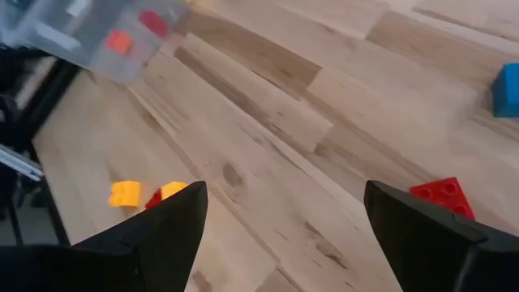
(1) If the blue cube at (505, 88) and the yellow block at (170, 186) traded places in a tray, with the yellow block at (170, 186) moving to where the blue cube at (505, 88) is, which way in the image would the yellow block at (170, 186) move, right or left?
Solution: right
(2) To centre the yellow block at (170, 186), which direction would be productive to pan, left or right?
Solution: left
(3) From the camera's angle, does the blue cube at (505, 88) head right if it's pushed at the small orange four-stud plastic block at (125, 197)?
Solution: no
(4) If the items were numbered upward starting from the bottom of the picture, which of the blue cube at (505, 88) or the small orange four-stud plastic block at (125, 197) gets the smaller number?
Solution: the small orange four-stud plastic block
(5) To touch the blue cube at (505, 88), would the camera have to travel farther than the small orange four-stud plastic block at (125, 197) is from it?
Solution: no
(6) Rebuilding this photo as paper cutout layers, should the blue cube at (505, 88) be placed in front of the yellow block at (170, 186)?
Solution: yes
